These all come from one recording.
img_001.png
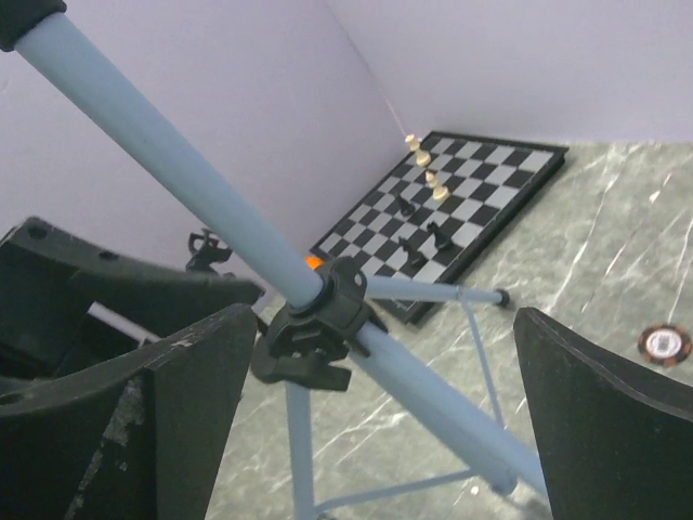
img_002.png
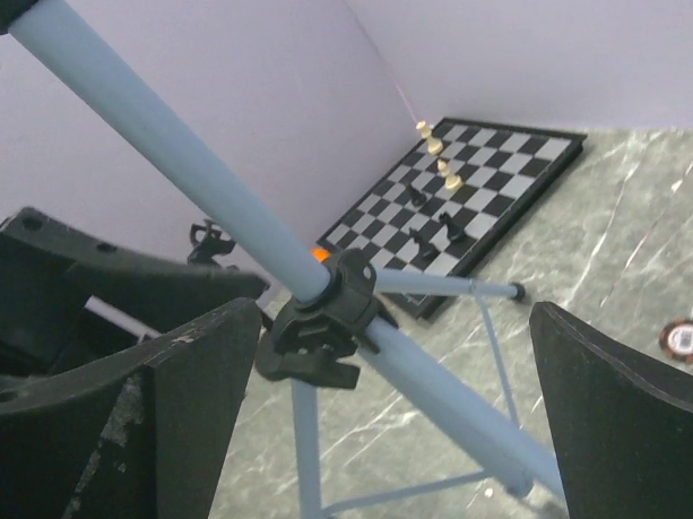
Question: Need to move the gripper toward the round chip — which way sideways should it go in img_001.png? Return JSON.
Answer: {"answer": "right"}

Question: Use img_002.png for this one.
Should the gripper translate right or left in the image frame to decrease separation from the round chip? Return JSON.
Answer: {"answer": "right"}

